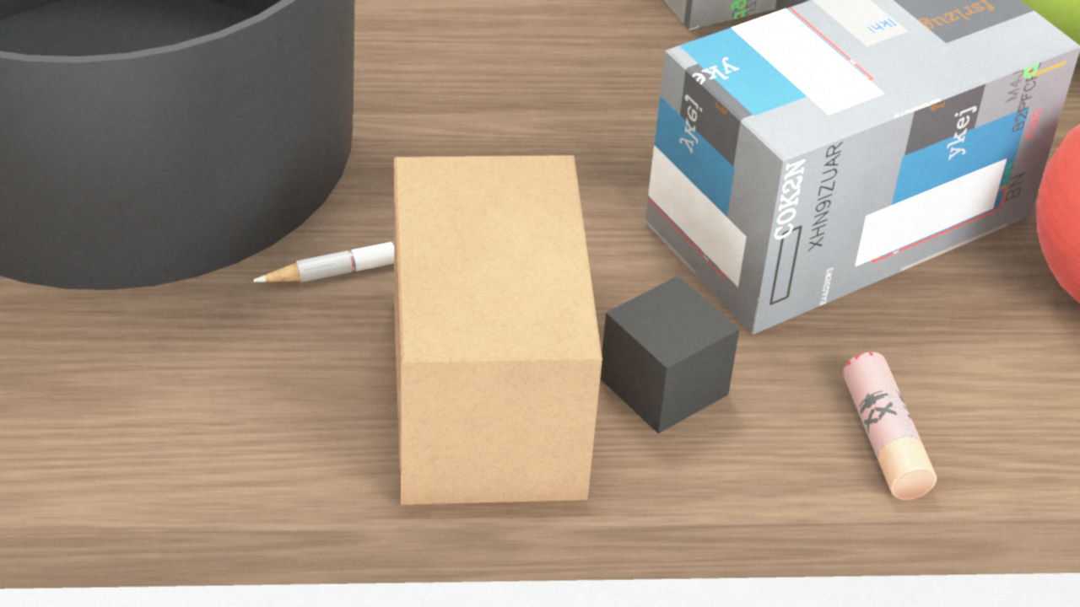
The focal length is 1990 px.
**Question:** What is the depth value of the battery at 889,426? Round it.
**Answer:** 0.61 meters.

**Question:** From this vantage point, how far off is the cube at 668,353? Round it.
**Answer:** 0.60 meters.

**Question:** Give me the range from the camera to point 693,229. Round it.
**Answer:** 0.66 meters.

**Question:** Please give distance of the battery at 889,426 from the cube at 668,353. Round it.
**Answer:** 0.07 meters.

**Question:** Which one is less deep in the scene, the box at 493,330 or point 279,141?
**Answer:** The box at 493,330.

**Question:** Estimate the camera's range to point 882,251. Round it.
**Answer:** 0.66 meters.

